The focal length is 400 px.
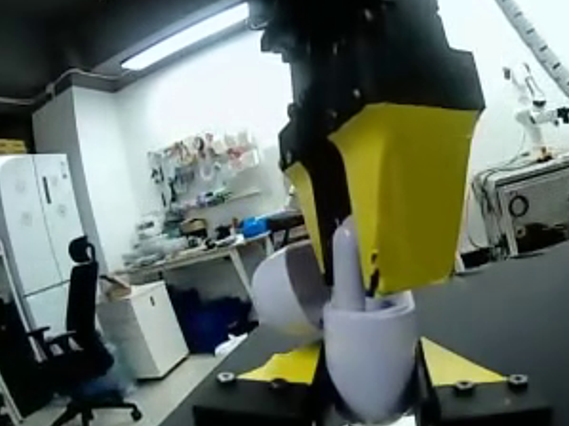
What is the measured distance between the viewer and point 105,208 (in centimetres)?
347.7

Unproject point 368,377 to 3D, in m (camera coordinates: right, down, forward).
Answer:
(0.018, 0.038, 0.086)

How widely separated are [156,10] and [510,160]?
3209mm

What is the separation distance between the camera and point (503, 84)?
2581 millimetres

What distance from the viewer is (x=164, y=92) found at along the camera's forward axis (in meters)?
3.694

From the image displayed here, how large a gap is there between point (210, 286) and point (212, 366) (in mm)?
903

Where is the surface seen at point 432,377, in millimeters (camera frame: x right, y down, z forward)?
(31, 38, 80)

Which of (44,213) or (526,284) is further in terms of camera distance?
(44,213)

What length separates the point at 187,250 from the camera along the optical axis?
10.680ft

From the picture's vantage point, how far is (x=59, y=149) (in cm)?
343.7

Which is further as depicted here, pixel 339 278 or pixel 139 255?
pixel 139 255

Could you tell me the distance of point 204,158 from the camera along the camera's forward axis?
352.2cm

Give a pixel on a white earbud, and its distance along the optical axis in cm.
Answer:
(347, 263), 9.5 cm

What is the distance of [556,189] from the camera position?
251.9 centimetres

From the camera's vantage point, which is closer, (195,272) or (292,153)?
(292,153)

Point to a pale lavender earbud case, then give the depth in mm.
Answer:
(372, 354), 85 mm

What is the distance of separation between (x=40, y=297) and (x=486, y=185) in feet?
10.809

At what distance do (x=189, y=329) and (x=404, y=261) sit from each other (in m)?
3.080

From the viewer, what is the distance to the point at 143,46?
3.181 metres
